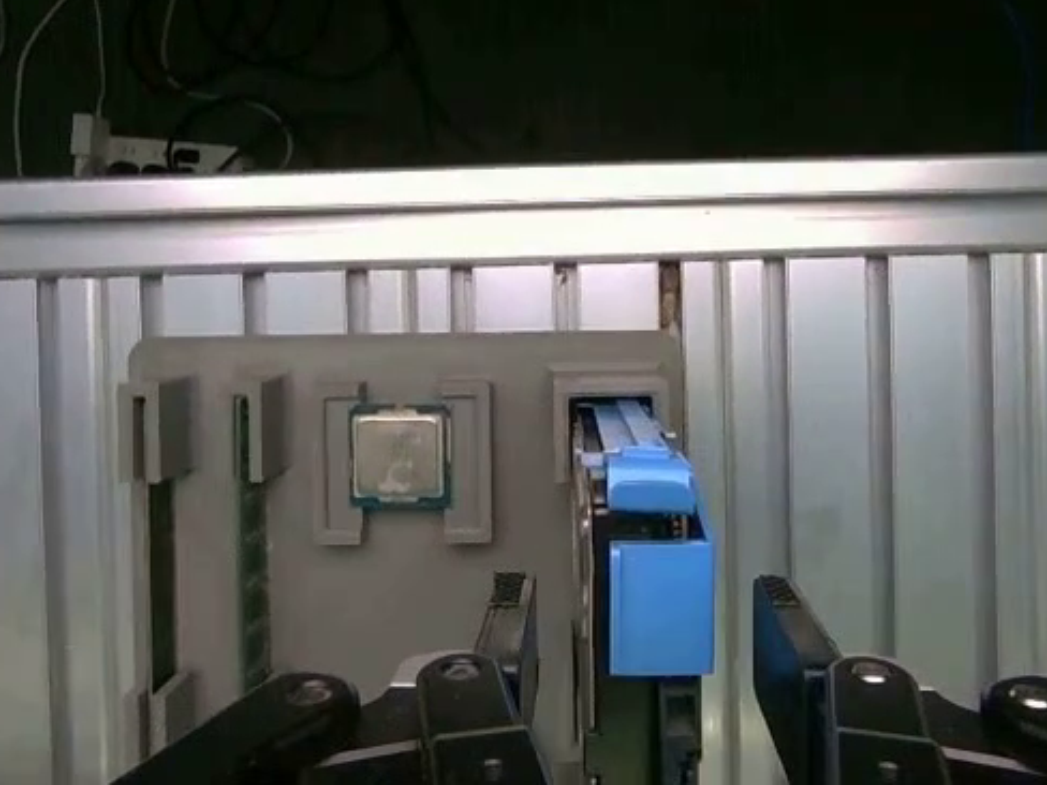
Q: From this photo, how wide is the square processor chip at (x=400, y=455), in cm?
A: 3.5
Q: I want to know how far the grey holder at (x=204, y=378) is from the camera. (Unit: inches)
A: 12.3
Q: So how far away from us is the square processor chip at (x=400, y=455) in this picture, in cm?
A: 30.4
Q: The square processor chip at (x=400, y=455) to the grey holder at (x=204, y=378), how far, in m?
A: 0.080
